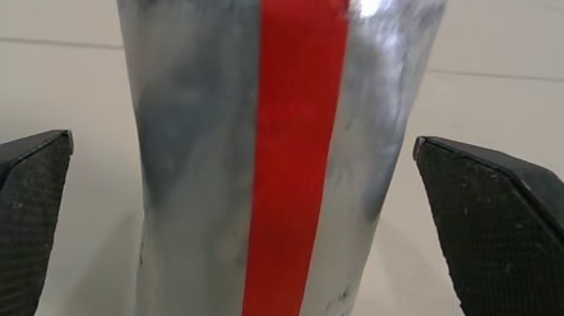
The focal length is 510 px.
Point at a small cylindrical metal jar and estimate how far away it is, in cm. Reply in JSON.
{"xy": [264, 203], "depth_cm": 7.0}
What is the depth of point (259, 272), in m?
0.077
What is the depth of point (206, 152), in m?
0.069
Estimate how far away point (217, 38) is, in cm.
6.1
